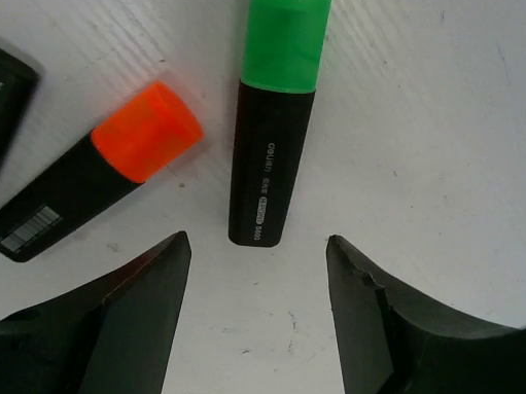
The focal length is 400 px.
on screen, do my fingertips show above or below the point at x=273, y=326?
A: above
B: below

A

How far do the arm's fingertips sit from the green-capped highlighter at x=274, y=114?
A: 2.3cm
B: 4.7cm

B

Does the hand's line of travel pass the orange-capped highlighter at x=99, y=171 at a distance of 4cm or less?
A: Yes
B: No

B

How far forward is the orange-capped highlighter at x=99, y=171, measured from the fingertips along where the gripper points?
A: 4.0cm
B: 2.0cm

B

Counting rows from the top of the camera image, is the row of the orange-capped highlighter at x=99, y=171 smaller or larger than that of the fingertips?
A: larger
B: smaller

B

